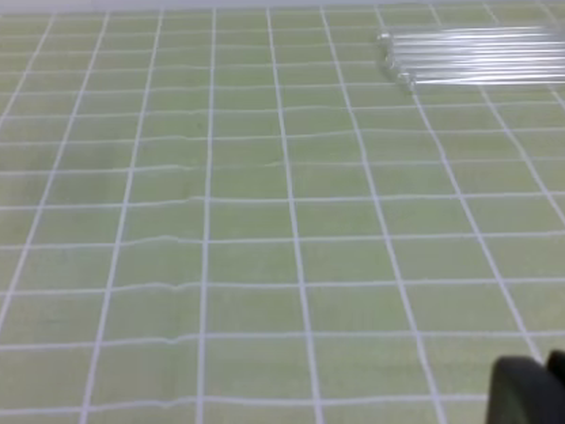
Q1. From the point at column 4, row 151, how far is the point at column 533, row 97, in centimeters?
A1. 35.1 cm

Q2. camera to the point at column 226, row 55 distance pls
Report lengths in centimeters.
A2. 64.3 cm

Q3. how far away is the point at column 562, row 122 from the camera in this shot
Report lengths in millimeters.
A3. 545 mm

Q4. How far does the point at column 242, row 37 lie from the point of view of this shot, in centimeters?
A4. 67.5 cm

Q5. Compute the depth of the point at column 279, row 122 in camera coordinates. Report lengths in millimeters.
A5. 542 mm

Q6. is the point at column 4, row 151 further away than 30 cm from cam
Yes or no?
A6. yes

